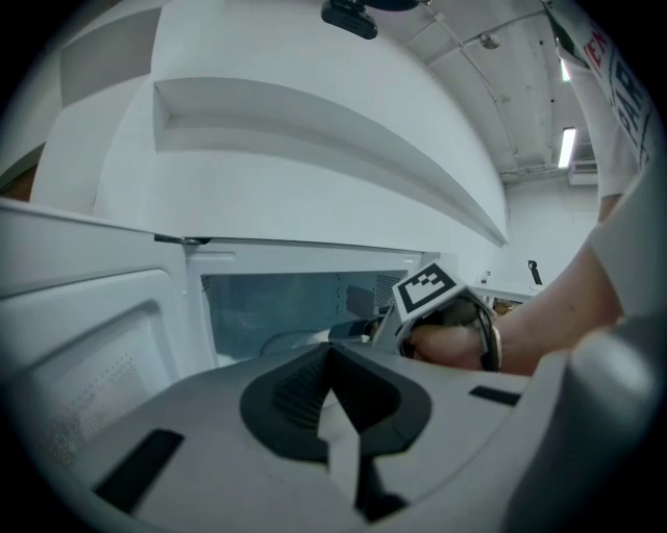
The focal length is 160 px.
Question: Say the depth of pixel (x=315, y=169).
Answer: 20.0 inches

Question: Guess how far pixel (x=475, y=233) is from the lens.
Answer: 54.2 inches

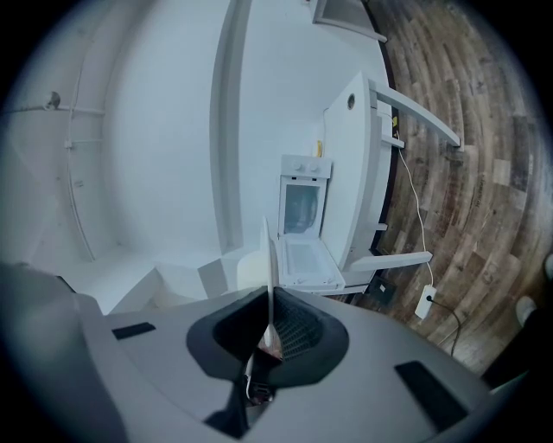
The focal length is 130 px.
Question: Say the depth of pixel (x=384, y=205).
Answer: 42.9 inches

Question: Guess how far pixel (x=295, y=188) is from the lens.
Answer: 32.2 inches

